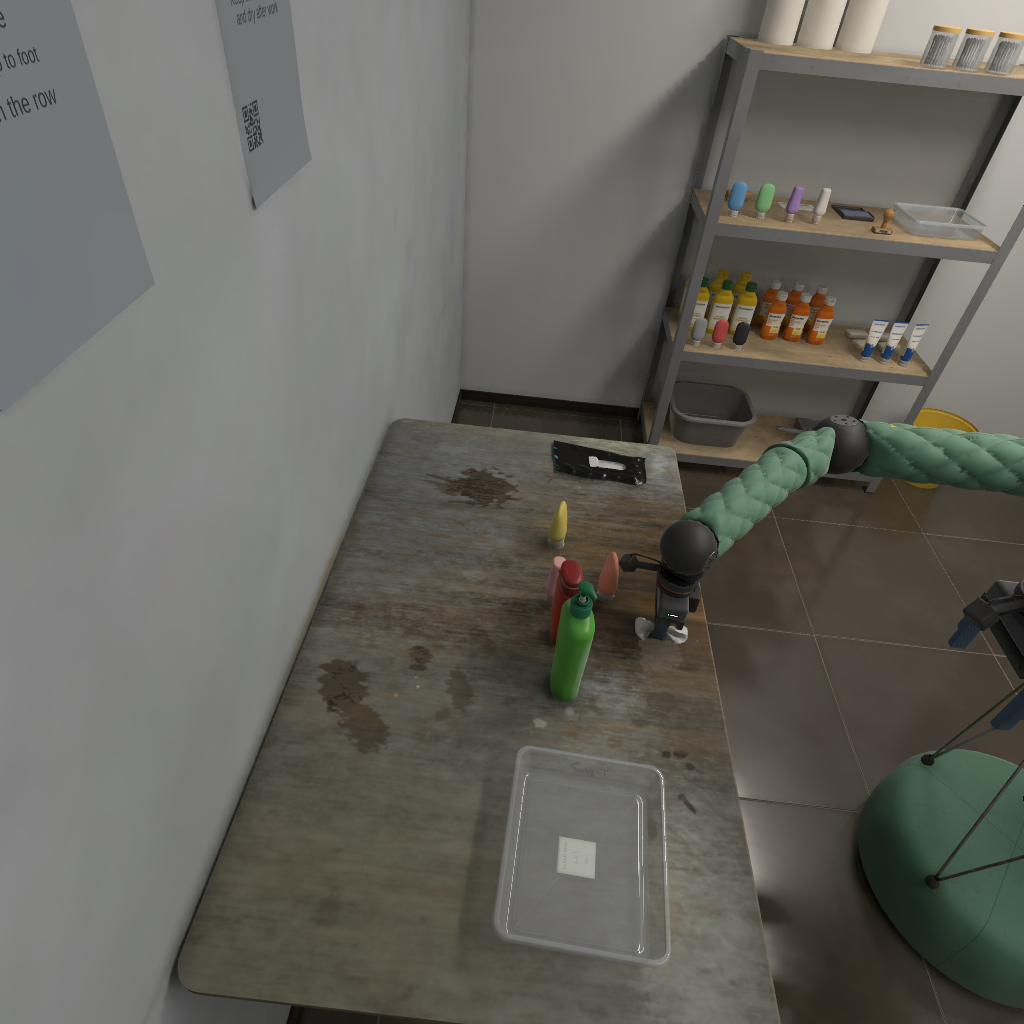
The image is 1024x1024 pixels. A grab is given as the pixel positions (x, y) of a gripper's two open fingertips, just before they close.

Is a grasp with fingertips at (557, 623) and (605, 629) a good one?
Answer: No

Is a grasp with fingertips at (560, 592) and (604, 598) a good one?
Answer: Yes

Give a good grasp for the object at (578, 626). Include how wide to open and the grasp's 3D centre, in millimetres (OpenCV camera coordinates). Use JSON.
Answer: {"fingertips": [[561, 599], [607, 606]], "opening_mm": 67, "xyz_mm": [104, 130, 943]}

